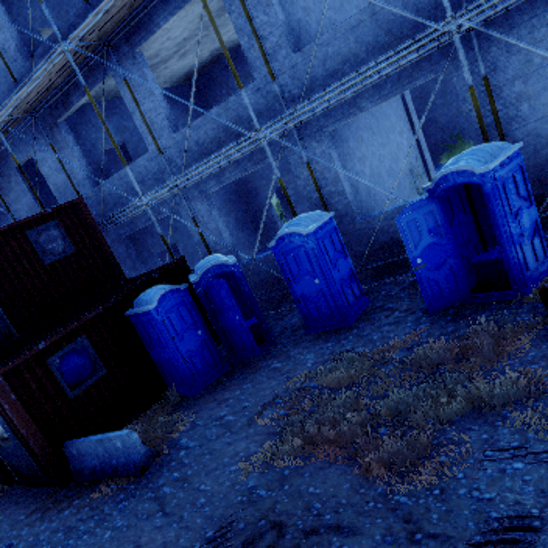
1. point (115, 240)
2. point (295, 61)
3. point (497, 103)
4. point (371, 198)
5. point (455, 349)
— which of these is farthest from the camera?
point (115, 240)

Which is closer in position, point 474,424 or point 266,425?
point 474,424

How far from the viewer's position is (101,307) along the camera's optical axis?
35.5 feet

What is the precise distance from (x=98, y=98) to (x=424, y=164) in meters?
11.8

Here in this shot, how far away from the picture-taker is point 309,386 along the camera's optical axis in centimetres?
871

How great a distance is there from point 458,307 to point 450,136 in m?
15.4

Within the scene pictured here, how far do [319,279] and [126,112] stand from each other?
40.9 ft

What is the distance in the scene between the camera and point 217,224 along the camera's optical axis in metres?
14.9

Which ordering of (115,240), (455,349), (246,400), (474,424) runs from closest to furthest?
(474,424)
(455,349)
(246,400)
(115,240)

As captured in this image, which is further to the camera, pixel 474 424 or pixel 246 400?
pixel 246 400

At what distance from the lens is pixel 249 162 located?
1372 centimetres

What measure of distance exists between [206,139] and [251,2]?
3.27 m

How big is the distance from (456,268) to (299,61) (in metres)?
6.18

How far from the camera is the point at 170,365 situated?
429 inches

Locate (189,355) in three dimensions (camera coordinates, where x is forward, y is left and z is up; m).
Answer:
(10.79, 1.91, -1.86)

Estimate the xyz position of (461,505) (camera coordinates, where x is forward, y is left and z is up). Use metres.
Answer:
(4.74, -1.84, -2.29)

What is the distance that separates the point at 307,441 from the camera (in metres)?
6.84

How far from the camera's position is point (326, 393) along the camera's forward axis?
24.5 feet

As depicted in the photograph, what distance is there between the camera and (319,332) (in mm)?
11156

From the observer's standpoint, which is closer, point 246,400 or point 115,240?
point 246,400

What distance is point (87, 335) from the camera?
10.4 meters

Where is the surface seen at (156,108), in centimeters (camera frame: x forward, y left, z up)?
(1440, 329, 439)

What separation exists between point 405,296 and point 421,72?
4.51m
